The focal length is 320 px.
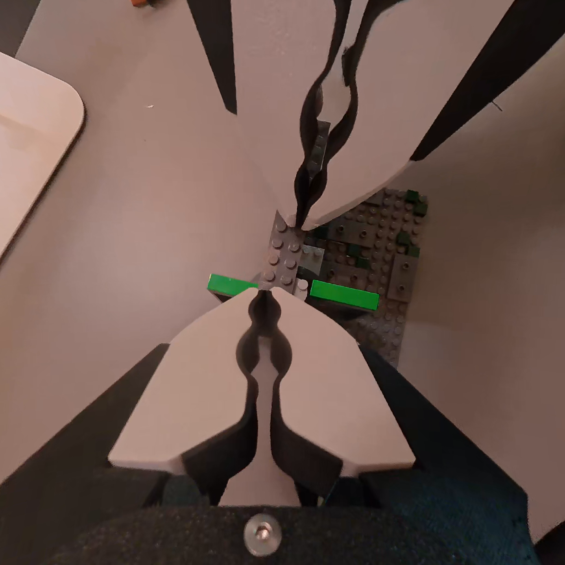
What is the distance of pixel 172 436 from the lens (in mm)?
63

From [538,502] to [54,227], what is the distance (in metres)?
0.381

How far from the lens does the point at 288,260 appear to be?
149mm

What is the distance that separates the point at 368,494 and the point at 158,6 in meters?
0.359

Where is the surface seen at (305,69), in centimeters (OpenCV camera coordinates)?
(0.5, -5.6, 9.3)

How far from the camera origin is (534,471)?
20.3 centimetres

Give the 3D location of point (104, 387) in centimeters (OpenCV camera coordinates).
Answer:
(-12.4, 7.4, 20.5)

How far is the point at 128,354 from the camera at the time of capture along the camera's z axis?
0.692ft

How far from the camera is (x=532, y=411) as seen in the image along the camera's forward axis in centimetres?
21.2

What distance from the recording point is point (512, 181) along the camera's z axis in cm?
25.1

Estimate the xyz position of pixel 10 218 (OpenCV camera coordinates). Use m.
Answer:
(-0.199, -0.044, 0.227)

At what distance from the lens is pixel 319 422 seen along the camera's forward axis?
0.226ft

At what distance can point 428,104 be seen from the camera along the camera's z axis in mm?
93

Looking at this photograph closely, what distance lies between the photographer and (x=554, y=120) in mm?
263

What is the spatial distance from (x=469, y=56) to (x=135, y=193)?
220mm

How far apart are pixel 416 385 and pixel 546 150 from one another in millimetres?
201
